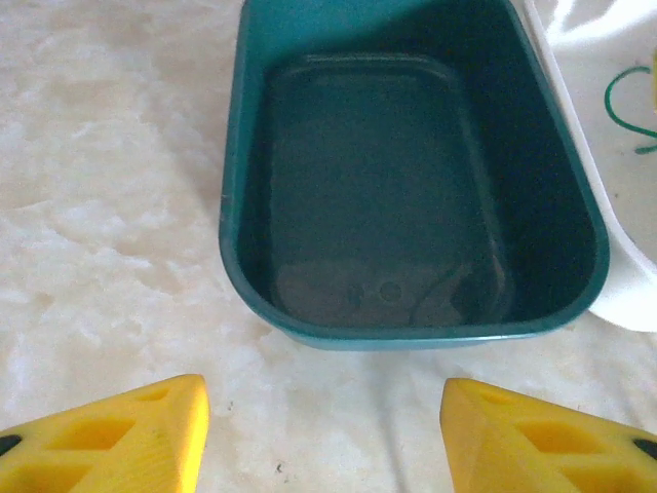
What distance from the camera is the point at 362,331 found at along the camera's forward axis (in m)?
0.148

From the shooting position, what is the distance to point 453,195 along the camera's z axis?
0.250 meters

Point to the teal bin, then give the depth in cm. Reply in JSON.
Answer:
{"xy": [370, 196], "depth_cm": 25.0}

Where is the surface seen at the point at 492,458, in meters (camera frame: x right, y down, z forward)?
(0.029, 0.036, 0.069)

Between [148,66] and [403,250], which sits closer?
[403,250]

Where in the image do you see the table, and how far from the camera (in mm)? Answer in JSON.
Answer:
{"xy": [104, 205], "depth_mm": 248}

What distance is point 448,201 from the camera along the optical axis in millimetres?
248

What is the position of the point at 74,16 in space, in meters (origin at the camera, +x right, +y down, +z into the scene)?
(-0.206, -0.194, 0.332)

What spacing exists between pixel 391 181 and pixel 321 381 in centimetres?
12.9

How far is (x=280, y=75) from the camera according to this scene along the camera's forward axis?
288mm

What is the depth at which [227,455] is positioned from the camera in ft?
0.612

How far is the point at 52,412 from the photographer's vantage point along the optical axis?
193mm

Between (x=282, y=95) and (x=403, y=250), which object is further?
(x=282, y=95)

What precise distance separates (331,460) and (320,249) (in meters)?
0.109

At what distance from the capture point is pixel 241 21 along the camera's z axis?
230 mm

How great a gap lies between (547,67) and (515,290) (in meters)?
0.122

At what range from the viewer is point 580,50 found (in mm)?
307

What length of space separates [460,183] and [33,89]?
31.1cm

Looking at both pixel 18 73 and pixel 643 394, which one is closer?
pixel 643 394
